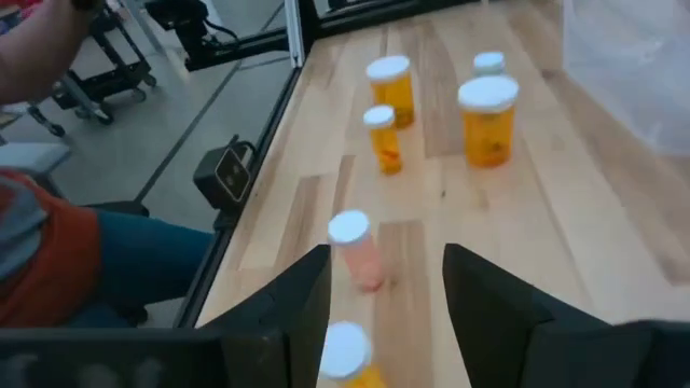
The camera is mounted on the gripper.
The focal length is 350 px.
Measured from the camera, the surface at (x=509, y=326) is 67 mm away.
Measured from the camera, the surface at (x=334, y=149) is 403 mm away.
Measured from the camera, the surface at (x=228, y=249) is 331 mm away.
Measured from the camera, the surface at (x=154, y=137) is 2354 mm away.
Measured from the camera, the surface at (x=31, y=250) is 597 mm away.
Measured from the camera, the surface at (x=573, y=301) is 216 mm away.
